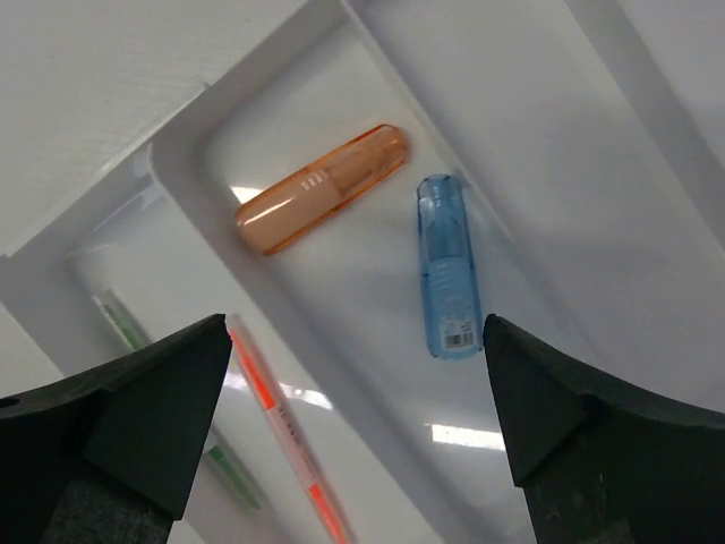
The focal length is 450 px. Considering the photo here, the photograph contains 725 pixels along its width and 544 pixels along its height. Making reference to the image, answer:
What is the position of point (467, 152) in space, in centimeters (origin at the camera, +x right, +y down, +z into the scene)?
(4.3, -5.3, 20.3)

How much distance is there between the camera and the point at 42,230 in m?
0.193

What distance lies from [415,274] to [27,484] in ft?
0.557

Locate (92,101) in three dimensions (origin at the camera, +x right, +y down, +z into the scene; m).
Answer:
(-0.138, -0.083, 0.217)

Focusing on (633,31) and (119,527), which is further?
(633,31)

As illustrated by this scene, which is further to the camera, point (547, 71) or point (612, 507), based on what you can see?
point (547, 71)

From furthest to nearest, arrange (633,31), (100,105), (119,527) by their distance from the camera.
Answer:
(100,105)
(633,31)
(119,527)

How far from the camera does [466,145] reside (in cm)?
20.3

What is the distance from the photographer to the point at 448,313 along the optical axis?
208mm

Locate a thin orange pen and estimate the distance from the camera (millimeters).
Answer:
(284,431), 236 millimeters

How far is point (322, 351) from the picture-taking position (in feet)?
0.746

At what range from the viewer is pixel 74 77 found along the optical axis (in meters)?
0.215

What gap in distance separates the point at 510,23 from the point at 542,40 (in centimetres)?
1.6

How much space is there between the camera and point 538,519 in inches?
3.95

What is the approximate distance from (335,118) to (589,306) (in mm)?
150

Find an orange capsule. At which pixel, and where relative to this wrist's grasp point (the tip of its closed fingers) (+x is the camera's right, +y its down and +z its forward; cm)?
(323, 188), offset (-1.6, -5.5, 5.2)

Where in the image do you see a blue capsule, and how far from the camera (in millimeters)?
[448, 266], 205 millimeters

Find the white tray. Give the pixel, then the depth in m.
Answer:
[171, 170], 0.196 m

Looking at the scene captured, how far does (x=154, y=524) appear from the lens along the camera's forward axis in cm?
10.0

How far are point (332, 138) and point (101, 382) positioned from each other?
0.151 metres

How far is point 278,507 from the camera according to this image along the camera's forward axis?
0.247 metres
